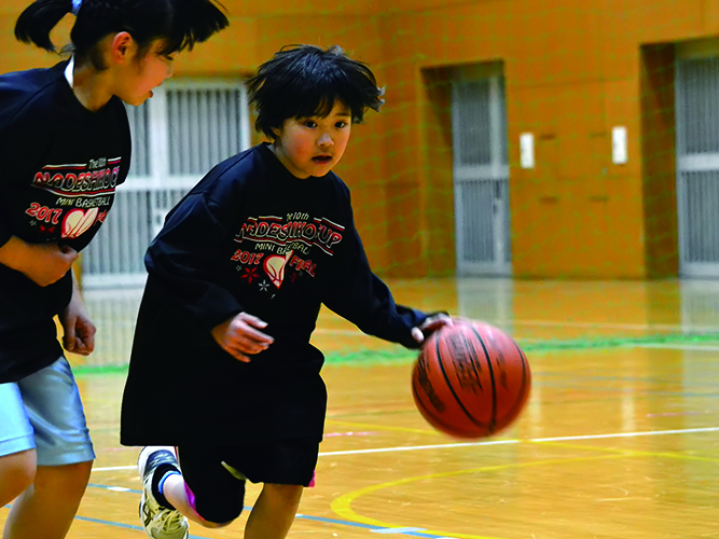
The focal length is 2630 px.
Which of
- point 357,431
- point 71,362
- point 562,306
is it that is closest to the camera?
point 357,431

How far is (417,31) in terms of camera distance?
1240 inches

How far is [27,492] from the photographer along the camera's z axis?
196 inches

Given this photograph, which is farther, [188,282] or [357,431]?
[357,431]

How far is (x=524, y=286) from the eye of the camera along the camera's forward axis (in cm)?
2791

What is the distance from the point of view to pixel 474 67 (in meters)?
31.3

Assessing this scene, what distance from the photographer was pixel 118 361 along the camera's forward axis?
608 inches

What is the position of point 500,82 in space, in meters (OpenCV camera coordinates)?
(1.68, -2.22, 31.18)

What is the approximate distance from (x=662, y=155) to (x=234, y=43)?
5.57 m

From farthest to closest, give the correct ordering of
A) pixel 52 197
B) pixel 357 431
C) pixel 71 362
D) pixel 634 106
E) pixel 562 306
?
pixel 634 106
pixel 562 306
pixel 71 362
pixel 357 431
pixel 52 197

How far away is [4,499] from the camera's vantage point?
14.7 ft

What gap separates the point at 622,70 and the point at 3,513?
2162 centimetres

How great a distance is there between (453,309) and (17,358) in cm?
1673

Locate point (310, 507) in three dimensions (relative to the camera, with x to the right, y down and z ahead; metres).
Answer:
(-0.13, 0.63, 6.98)

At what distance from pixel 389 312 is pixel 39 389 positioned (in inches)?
44.5

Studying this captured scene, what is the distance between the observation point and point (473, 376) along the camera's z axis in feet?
18.4

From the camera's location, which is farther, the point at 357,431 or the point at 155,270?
the point at 357,431

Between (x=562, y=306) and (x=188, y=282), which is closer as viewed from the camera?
(x=188, y=282)

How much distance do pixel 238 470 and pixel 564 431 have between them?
4.12 metres

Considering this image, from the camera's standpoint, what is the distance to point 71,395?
4.93 meters

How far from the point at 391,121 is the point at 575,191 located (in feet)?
13.8

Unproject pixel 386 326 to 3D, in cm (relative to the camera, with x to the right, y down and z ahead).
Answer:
(6, 12, 570)

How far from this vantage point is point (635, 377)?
12581mm
